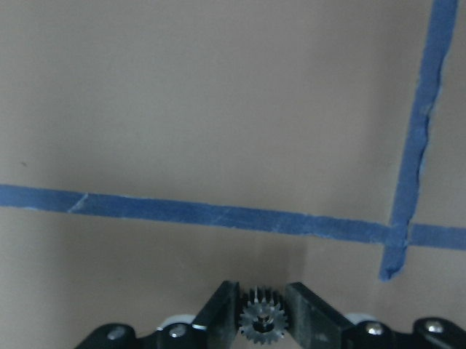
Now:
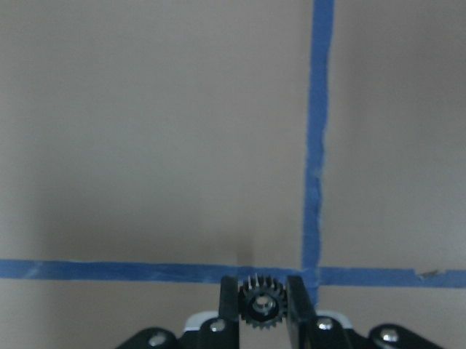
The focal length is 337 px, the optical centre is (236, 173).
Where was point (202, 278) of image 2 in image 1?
[271, 227]
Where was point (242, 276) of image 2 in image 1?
[317, 228]
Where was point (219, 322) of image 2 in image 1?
on the gripper
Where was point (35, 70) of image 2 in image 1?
out of view
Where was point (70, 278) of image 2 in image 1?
[119, 215]
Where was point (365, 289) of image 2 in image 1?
[463, 253]
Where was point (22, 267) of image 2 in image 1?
[66, 199]
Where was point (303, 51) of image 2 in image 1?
out of view
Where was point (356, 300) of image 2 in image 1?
[451, 266]
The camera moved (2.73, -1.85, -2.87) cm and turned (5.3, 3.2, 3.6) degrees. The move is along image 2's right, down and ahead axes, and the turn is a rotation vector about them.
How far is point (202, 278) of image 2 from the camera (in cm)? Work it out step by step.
Match in image 1: (271, 227)
Lens distortion: small
Without the rotation = (271, 227) rotated by (-5.3, -3.2, -3.6) degrees = (257, 257)
Shift in x = 257 − 202 = 55 px
Pixels from centre = 257 − 236 = 21 px
Depth = (focal length × move right − pixels from centre × move ahead) / shift = (337 × 2.73 − 21 × (-2.87)) / 55 = (920.01 − (-60.27)) / 55 = 980.28 / 55 = 17.8 cm
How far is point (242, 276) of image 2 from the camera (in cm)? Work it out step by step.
Match in image 1: (317, 228)
Lens distortion: small
Without the rotation = (317, 228) rotated by (-5.3, -3.2, -3.6) degrees = (303, 255)
Shift in x = 303 − 242 = 61 px
Pixels from centre = 303 − 236 = 67 px
Depth = (focal length × move right − pixels from centre × move ahead) / shift = (337 × 2.73 − 67 × (-2.87)) / 61 = (920.01 − (-192.29)) / 61 = 1112.3 / 61 = 18.2 cm
